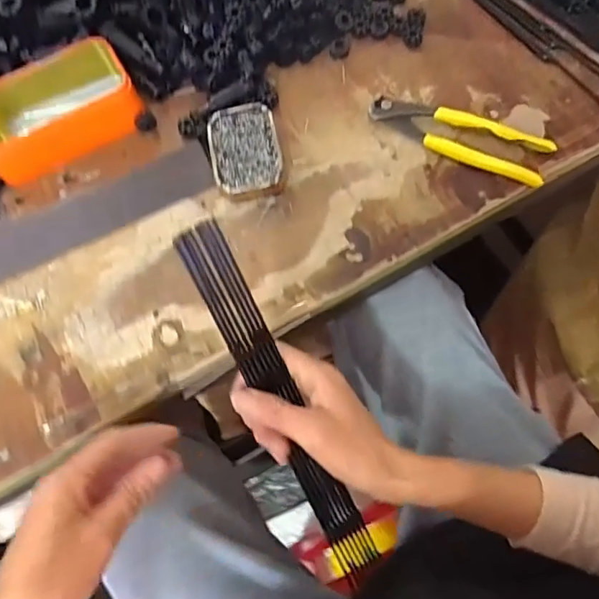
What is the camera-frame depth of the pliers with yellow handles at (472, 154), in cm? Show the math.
Edge pixels: (369, 115), (541, 175)
True span across the line of sight ≈ 16.4 cm
Span in the image = √((541 − 369)² + (175 − 115)²) = 182 px
Focal length ≈ 510 px
Distance from the camera = focal length × true span ÷ span in the image = 510 × 16.4 ÷ 182 = 46.0 cm
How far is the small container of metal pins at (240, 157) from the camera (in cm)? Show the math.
Edge pixels: (234, 106), (256, 196)
True span across the line of sight ≈ 8.4 cm
Span in the image = √((256 − 234)² + (196 − 106)²) = 93 px
Distance from the camera = focal length × true span ÷ span in the image = 510 × 8.4 ÷ 93 = 46.1 cm
